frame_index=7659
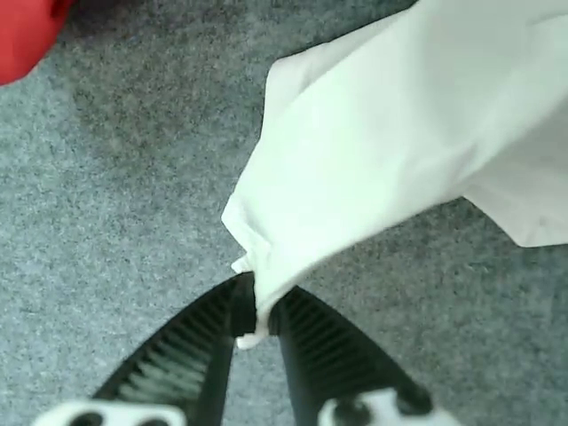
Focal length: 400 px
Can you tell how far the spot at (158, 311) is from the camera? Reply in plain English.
The z-distance from the camera to the spot at (158, 311) is 21.3 centimeters.
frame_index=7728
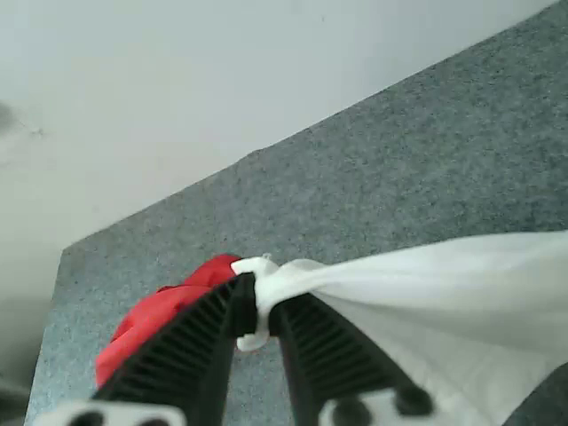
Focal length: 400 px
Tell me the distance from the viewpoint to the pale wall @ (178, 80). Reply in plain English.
Relative to the camera, the pale wall @ (178, 80) sits at a depth of 48.9 centimeters.
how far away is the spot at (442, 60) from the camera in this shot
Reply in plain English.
Relative to the camera, the spot at (442, 60) sits at a depth of 51.1 centimeters.
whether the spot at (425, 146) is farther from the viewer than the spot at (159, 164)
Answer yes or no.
no
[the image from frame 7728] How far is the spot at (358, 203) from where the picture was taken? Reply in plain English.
From where the picture was taken, the spot at (358, 203) is about 46.6 centimeters away.
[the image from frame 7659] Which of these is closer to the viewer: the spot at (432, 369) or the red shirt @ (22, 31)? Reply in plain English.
Depth-wise, of the spot at (432, 369) and the red shirt @ (22, 31), the nearer is the red shirt @ (22, 31).
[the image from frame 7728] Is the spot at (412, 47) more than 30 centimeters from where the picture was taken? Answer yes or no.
yes
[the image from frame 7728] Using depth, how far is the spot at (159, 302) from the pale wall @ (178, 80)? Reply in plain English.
The pale wall @ (178, 80) lies at a distance from the spot at (159, 302) of about 26.4 centimeters.
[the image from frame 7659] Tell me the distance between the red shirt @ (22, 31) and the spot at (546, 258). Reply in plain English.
The actual distance between the red shirt @ (22, 31) and the spot at (546, 258) is close to 21.1 centimeters.
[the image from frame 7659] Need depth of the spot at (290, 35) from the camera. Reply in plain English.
The spot at (290, 35) is at a depth of 16.6 centimeters.
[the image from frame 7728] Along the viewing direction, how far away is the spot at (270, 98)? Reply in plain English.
In camera coordinates, the spot at (270, 98) has a depth of 52.6 centimeters.
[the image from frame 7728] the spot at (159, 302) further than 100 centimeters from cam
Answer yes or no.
no
